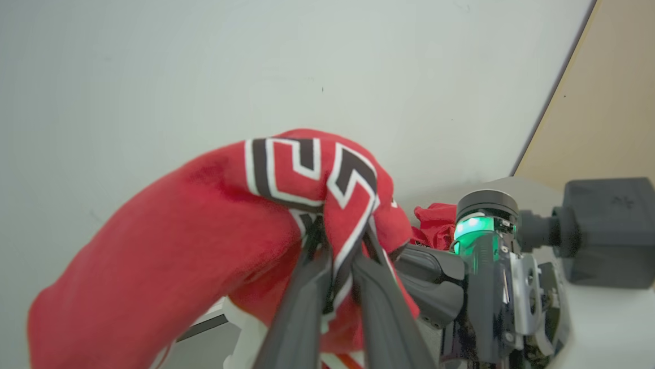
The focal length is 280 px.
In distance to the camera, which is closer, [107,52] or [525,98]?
[107,52]

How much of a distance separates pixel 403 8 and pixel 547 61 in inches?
40.72

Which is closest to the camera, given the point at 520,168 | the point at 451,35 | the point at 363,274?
the point at 363,274

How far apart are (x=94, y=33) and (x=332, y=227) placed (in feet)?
1.51

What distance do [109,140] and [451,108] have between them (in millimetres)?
910

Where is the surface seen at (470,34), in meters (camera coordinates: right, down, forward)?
(0.424, -0.444, 0.816)

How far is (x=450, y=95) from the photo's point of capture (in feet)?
2.91

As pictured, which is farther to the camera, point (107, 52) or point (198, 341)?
point (198, 341)

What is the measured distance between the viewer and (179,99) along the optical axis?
0.45 m

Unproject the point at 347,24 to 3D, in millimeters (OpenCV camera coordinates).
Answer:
(41, -326, 575)

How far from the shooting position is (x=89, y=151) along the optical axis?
15.84 inches

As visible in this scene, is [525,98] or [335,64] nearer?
[335,64]

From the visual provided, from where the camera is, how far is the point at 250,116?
20.92 inches

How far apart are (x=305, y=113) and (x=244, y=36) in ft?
0.61

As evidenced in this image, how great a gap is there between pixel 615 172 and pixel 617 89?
1.246 feet

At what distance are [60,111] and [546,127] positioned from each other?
182.8cm

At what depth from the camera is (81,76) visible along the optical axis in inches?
14.43

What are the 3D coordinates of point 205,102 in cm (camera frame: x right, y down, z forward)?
(-20.6, -13.9, 47.4)

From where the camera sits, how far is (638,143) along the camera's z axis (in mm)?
1132

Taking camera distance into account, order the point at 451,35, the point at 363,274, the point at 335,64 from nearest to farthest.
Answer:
the point at 363,274, the point at 335,64, the point at 451,35

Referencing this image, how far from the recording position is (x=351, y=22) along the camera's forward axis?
0.58 m

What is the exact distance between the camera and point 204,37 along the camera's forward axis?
1.434ft

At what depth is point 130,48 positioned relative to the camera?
0.39 m
